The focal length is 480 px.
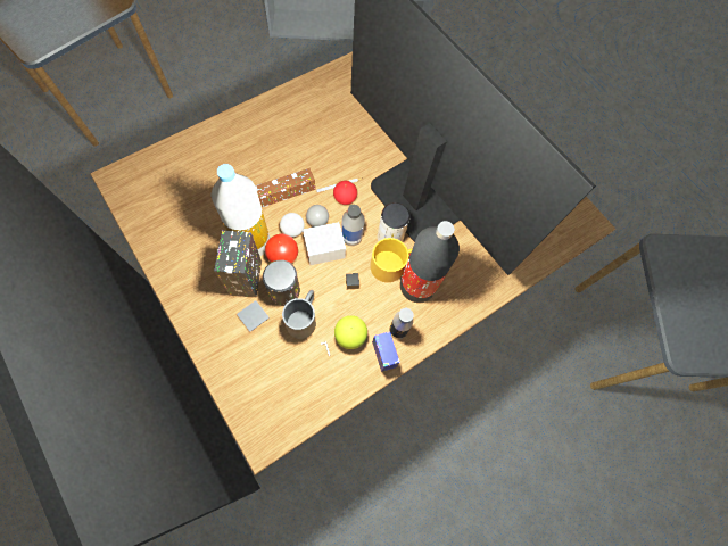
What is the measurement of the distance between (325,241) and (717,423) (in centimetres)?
164.9

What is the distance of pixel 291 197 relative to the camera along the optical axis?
121.5 cm

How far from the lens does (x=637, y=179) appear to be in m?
2.116

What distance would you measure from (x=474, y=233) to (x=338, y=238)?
313 mm

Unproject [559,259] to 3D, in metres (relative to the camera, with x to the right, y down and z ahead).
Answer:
(0.490, -0.033, 1.199)

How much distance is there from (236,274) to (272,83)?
1.496 m

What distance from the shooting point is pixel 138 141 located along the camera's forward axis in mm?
2035

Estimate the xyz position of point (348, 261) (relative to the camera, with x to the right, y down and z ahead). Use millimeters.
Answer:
(-37, -29, 1164)

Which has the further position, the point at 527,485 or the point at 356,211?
the point at 527,485

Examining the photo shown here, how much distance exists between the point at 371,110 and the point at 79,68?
5.610 feet

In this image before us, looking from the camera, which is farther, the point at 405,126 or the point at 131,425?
the point at 405,126

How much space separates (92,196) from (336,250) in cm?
134.5

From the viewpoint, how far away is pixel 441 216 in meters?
1.211

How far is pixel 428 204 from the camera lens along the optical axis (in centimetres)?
122.2

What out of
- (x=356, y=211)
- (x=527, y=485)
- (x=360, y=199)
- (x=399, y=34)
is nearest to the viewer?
(x=399, y=34)

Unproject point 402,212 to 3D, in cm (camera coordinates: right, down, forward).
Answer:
(8.6, -13.8, 108.3)

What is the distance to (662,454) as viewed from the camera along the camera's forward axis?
1702 mm

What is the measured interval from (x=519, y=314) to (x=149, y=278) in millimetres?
1339

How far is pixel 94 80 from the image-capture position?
84.04 inches

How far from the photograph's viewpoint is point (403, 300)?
3.727ft

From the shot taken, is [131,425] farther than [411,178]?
No

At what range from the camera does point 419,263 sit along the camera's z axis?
3.092 ft

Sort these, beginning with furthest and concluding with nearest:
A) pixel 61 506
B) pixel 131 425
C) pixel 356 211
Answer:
1. pixel 356 211
2. pixel 131 425
3. pixel 61 506
